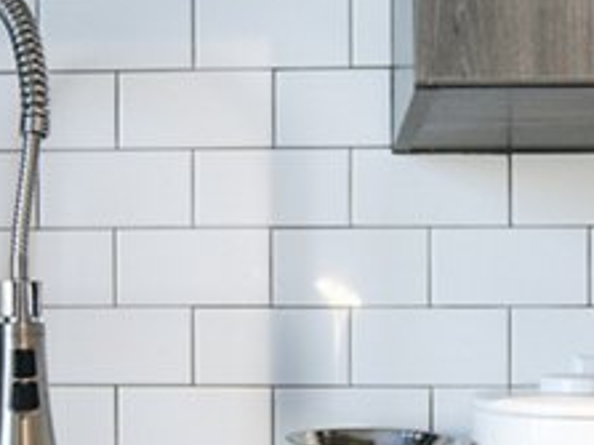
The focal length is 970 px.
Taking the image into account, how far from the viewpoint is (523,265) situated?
105 cm

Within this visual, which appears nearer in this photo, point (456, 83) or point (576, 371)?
point (456, 83)

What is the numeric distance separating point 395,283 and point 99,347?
33cm

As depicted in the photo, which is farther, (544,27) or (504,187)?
(504,187)

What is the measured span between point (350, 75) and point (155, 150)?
229 millimetres

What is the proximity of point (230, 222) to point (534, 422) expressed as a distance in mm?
409

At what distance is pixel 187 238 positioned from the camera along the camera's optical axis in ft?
3.51

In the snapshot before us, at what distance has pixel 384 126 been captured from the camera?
42.1 inches

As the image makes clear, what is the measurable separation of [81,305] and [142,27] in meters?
0.31

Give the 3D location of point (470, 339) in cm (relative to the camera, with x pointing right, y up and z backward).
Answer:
(19, -13, -105)

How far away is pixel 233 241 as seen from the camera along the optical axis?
1.07m

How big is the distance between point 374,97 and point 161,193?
0.26 m

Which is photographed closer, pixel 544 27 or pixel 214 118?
pixel 544 27

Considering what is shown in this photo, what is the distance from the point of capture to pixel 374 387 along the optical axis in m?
1.05

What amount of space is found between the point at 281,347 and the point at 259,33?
346mm

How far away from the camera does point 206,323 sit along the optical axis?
1061 millimetres

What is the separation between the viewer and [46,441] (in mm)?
883

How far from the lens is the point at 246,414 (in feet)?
3.45

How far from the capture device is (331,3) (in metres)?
1.09

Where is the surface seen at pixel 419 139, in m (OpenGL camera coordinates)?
(0.13, 0.08, -1.02)

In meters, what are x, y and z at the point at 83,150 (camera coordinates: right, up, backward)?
(-0.24, 0.08, -1.08)
